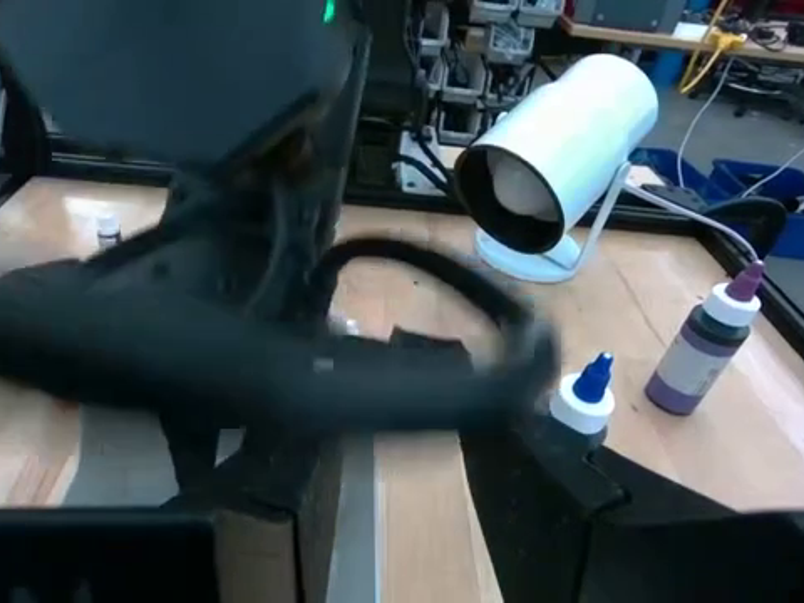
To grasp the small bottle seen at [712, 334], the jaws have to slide right.
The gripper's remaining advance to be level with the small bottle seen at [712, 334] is 21.4 centimetres.
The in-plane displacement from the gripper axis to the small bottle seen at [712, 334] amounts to 21.6 centimetres to the right and 8.1 centimetres down.
